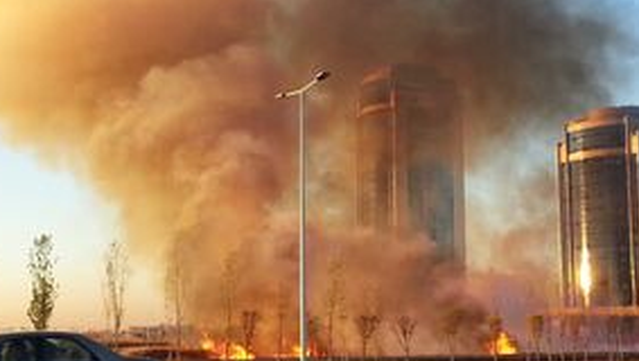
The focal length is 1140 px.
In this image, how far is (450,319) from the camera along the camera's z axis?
7749 cm

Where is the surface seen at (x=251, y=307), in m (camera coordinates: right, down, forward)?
(-4.11, 7.72, 68.32)

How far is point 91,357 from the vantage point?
1448 cm

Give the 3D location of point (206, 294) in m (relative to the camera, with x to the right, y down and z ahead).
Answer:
(-6.58, 6.65, 65.71)

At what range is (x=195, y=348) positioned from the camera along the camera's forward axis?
66274 mm

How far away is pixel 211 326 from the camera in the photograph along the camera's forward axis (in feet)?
224

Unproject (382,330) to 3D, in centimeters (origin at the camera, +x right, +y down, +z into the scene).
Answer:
(432, 1037, 7839)

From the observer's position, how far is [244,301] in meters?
67.9

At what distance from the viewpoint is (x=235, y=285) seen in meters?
65.1

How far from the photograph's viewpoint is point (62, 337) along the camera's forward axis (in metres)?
14.3

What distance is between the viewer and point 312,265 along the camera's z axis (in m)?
69.9

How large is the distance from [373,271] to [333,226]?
4.71 meters

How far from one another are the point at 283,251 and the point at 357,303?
864 cm

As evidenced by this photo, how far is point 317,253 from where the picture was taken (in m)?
70.0
